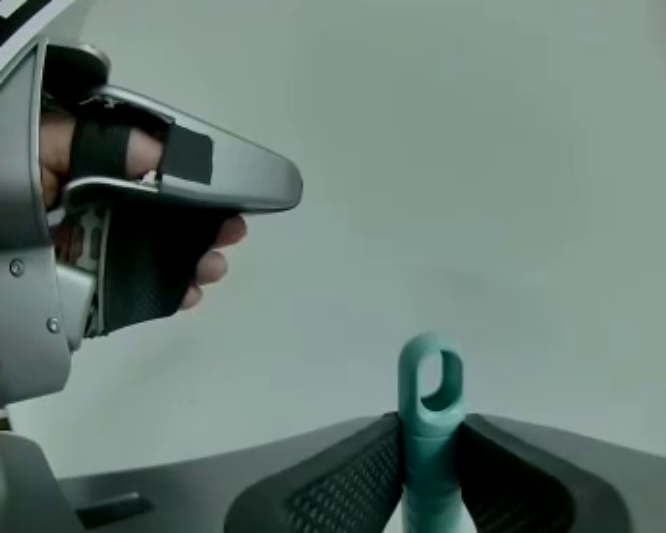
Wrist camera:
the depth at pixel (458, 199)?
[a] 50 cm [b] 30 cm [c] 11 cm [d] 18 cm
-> [d] 18 cm
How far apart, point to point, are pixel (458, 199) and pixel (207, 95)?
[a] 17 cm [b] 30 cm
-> [b] 30 cm
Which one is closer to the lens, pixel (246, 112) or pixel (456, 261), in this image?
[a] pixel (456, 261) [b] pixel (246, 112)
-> [a] pixel (456, 261)
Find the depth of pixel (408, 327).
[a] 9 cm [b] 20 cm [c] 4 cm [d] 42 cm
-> [b] 20 cm
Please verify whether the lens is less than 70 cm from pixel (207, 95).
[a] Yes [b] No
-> [a] Yes
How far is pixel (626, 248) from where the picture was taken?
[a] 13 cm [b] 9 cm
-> [a] 13 cm
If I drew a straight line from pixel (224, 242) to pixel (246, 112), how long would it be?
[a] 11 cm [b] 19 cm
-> [b] 19 cm
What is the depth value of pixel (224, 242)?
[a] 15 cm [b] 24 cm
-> [a] 15 cm
